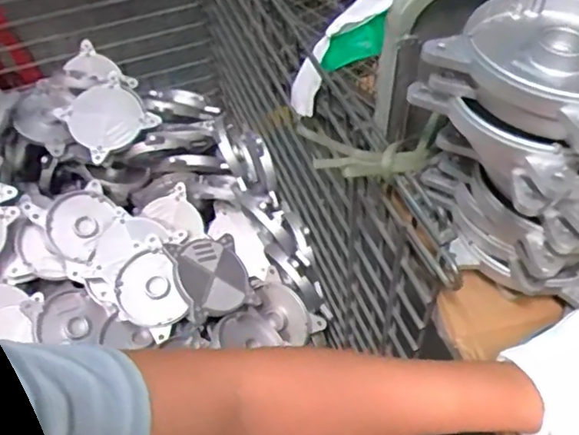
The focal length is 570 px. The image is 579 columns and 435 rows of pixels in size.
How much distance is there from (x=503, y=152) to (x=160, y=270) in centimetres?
67.1

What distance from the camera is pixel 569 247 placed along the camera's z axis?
17.45 inches

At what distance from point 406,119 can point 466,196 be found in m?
0.100

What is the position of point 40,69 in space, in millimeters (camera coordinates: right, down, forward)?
(-497, -295, 1144)

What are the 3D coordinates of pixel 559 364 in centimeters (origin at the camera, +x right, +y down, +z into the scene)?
(21.0, 11.4, 44.6)

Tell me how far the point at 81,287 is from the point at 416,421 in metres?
0.760

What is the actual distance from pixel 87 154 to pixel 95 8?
28.3cm

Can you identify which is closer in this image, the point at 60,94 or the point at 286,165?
the point at 286,165

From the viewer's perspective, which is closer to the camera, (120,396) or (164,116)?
(120,396)

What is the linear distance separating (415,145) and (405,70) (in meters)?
0.071

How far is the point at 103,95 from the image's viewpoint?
3.509 feet

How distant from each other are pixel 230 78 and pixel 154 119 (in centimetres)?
27.8

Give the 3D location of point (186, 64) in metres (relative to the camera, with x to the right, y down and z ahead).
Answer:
(-0.233, -0.349, 1.307)

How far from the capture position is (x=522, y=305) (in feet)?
1.736

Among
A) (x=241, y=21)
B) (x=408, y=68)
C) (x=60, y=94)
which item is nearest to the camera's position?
(x=408, y=68)

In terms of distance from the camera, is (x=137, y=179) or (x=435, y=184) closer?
(x=435, y=184)

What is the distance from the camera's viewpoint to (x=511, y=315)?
0.526 meters

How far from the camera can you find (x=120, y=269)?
0.995 metres

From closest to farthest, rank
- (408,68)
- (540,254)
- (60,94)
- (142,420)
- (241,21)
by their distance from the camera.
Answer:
(142,420) → (540,254) → (408,68) → (241,21) → (60,94)

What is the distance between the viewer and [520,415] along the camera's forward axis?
40.9 centimetres

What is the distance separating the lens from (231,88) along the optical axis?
1325 mm

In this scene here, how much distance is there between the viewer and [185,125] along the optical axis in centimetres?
115.1

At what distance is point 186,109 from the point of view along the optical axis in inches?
46.18
